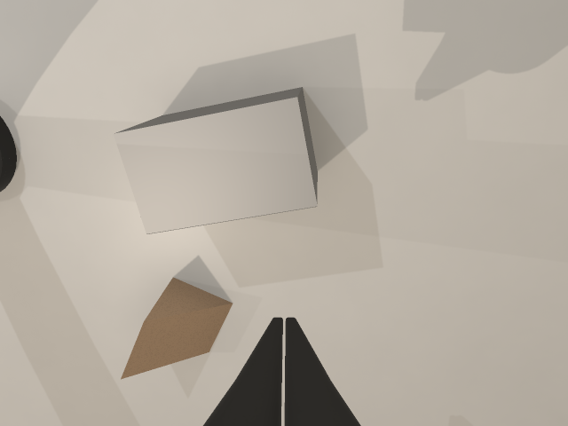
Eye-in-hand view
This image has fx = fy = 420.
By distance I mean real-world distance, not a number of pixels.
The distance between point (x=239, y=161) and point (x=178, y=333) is 0.173 metres.
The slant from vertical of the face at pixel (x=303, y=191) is 90 degrees.
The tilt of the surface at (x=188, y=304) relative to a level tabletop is 90 degrees.
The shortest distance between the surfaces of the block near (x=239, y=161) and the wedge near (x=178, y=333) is 0.078 metres.
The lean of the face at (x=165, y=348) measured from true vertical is 41 degrees.
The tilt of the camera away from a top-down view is 21 degrees.
